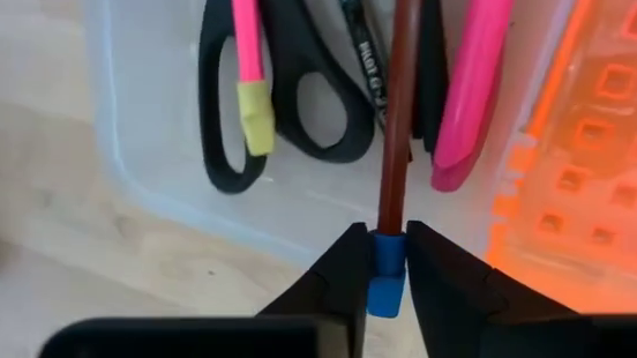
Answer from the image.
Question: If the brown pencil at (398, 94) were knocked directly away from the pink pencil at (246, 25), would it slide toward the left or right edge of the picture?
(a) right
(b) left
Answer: (a)

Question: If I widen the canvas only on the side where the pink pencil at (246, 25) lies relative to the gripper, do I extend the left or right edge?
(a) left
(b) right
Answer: (a)

